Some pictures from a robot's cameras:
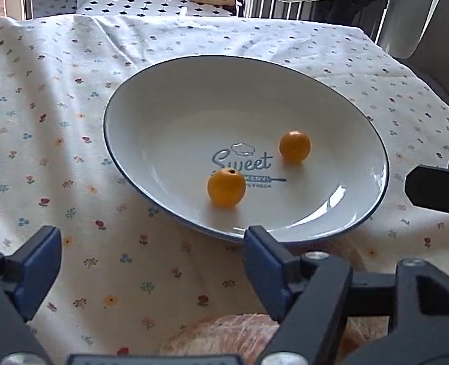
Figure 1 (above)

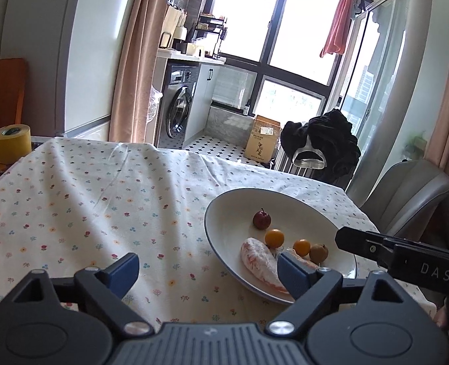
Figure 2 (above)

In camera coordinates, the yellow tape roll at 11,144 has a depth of 296 millimeters.
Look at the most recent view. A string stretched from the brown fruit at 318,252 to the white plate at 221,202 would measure 143 millimeters.
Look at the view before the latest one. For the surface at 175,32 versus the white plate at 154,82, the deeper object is the surface at 175,32.
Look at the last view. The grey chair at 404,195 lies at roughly 947 millimeters from the camera.
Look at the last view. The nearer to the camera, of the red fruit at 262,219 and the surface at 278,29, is the red fruit at 262,219.
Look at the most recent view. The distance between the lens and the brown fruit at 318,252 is 293 millimeters.
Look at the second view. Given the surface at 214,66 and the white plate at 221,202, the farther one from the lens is the surface at 214,66.
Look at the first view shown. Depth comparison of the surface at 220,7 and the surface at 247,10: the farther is the surface at 220,7.
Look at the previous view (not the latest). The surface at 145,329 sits 225 millimeters from the camera.
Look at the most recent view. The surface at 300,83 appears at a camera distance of 2477 millimeters.
